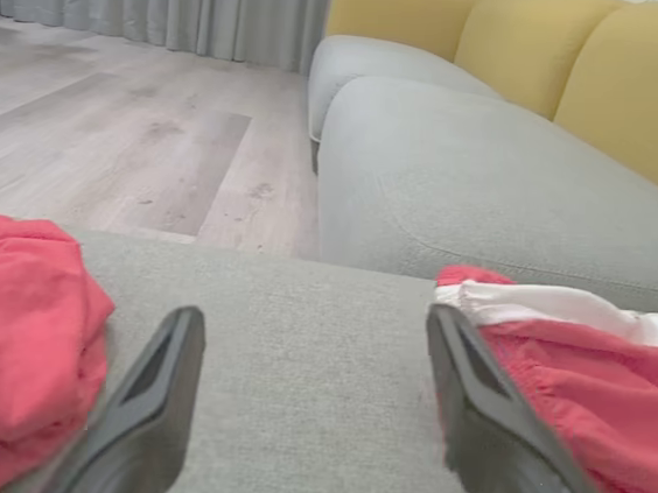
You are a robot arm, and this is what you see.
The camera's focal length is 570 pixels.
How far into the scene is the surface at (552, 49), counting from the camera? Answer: 1.65 m
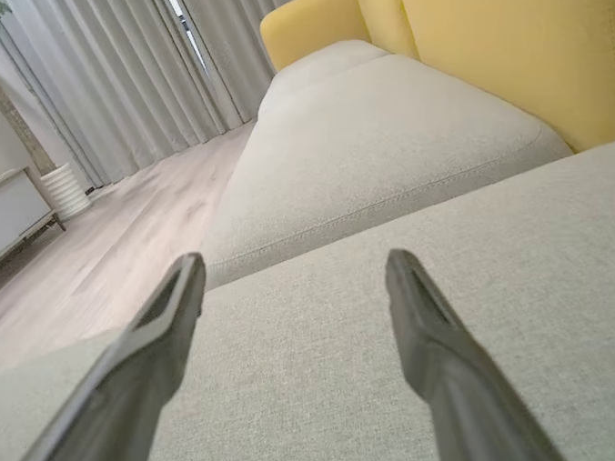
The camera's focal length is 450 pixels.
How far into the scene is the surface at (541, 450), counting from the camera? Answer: 0.06 m
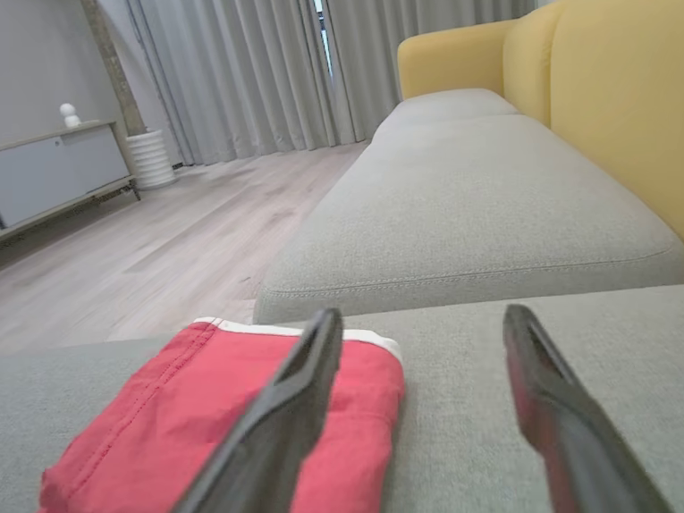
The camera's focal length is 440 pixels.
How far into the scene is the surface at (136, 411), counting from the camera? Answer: 0.24 m
